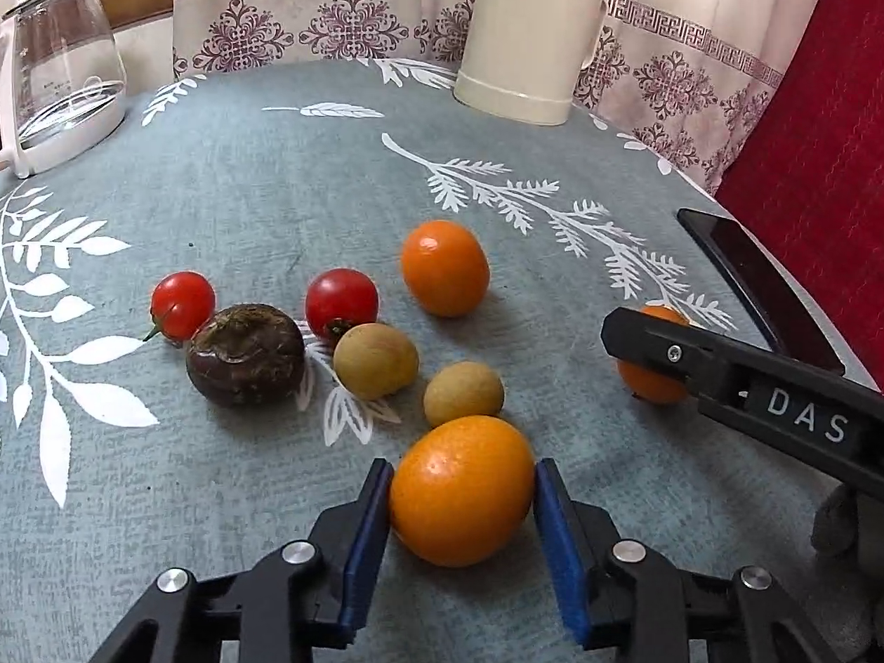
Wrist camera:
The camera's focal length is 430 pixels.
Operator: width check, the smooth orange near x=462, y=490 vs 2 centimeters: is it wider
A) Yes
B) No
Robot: A
